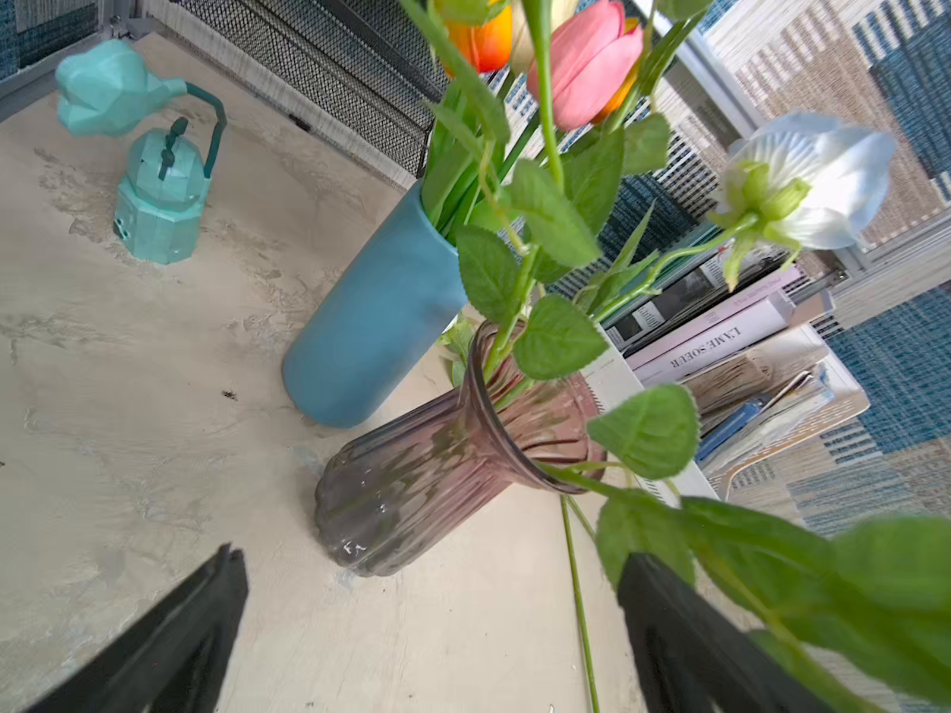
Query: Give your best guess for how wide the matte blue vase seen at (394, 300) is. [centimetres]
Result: 7.8 centimetres
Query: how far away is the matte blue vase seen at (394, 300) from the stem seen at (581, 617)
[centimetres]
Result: 38.2 centimetres
